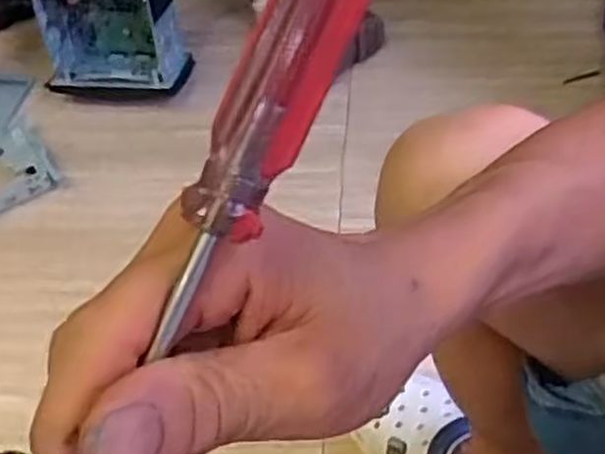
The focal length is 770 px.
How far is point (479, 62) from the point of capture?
1215mm

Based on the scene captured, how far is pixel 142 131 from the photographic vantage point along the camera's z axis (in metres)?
1.155

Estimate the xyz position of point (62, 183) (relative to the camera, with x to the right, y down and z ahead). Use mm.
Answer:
(-332, -59, 1094)

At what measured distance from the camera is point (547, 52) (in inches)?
47.35

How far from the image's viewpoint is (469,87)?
3.850 feet

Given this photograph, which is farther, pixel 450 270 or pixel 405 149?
pixel 405 149

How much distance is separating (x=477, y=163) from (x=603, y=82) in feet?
2.803

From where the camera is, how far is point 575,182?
306 millimetres

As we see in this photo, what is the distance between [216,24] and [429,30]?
350 mm

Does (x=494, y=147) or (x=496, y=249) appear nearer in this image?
(x=496, y=249)

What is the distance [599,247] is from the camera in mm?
314

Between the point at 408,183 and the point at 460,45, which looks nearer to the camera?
the point at 408,183

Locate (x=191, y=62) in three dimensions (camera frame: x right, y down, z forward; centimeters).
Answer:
(-17.2, -25.8, 123.1)

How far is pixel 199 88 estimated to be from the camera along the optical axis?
47.50 inches

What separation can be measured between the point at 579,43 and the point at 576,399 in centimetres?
89.1

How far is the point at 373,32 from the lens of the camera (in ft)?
4.089

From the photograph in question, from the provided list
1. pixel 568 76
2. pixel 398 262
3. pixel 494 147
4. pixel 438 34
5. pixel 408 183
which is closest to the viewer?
pixel 398 262

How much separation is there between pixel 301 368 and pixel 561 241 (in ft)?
0.470

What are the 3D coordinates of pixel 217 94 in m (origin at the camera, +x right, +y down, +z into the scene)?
(-0.129, -0.202, 1.197)

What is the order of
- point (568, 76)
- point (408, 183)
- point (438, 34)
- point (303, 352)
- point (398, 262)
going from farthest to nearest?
1. point (438, 34)
2. point (568, 76)
3. point (408, 183)
4. point (398, 262)
5. point (303, 352)

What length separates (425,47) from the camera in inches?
49.76

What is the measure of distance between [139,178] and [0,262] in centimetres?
21.0

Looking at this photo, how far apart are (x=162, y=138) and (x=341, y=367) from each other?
98.7cm
